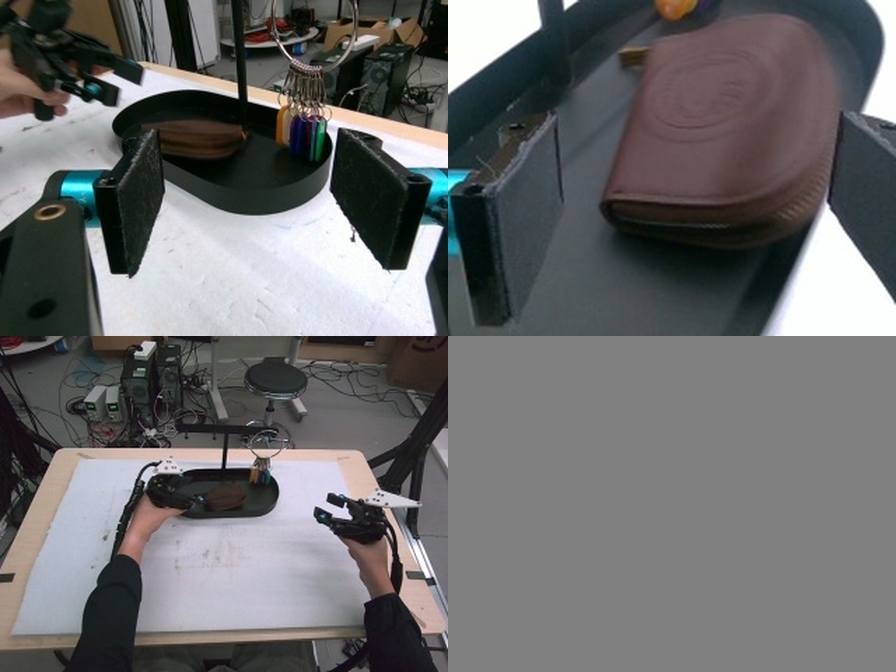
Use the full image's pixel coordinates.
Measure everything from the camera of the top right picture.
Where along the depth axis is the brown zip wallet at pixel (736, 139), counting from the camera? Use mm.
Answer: Approx. 179 millimeters
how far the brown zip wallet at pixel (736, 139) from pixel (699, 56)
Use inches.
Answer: Approx. 2.2 inches
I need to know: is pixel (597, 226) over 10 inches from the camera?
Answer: No
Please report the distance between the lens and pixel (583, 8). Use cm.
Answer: Approx. 23.6 centimeters
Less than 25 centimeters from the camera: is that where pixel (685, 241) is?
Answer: Yes
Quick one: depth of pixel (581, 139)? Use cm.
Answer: Approx. 21.1 centimeters
